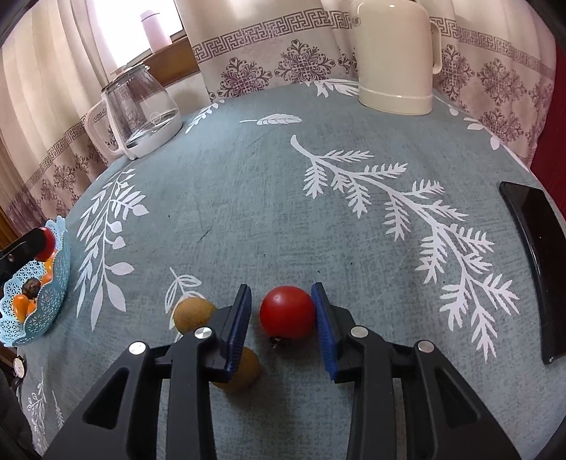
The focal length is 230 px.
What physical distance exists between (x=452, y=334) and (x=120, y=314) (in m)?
0.24

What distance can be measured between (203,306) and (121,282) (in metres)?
0.12

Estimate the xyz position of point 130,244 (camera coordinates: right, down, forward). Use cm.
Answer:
(-16.0, 1.5, 19.8)

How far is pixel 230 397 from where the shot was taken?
9.4 cm

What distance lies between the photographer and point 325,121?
0.26m

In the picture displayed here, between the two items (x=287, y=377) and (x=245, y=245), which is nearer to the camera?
(x=287, y=377)

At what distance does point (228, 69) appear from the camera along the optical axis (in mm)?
428

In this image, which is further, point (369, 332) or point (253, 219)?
point (253, 219)

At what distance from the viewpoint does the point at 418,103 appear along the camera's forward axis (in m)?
0.24

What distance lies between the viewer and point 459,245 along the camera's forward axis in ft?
0.39

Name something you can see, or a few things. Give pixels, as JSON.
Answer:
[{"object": "basket", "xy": [39, 312]}, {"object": "wristwatch", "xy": [18, 366]}]

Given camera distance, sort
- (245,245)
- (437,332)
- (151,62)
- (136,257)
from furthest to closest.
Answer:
(151,62) > (136,257) > (245,245) > (437,332)

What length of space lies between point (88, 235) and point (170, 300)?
229 mm

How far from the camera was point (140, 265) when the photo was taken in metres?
0.17

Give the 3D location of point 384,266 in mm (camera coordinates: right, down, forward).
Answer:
(61, 22, 125)

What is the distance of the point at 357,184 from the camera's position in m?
0.17

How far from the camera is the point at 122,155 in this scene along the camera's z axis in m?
0.37

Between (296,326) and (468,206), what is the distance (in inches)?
6.37
